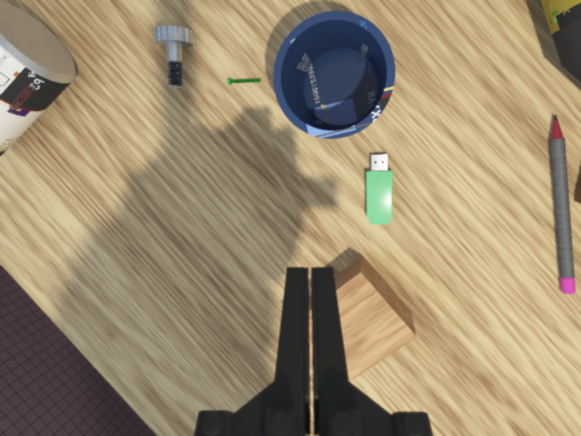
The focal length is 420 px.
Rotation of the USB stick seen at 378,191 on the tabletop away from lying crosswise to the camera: 87°
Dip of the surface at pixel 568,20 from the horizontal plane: 67°
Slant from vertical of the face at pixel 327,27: 4°
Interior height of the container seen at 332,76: 2 in
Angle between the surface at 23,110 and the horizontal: 78°
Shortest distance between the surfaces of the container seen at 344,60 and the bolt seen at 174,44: 3 in
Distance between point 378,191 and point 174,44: 7 in
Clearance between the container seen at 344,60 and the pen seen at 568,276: 5 in
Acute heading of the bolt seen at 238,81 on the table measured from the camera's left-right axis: 0°
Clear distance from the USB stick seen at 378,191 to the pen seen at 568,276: 4 in
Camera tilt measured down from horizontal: 74°
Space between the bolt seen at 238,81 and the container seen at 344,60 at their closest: 1 in
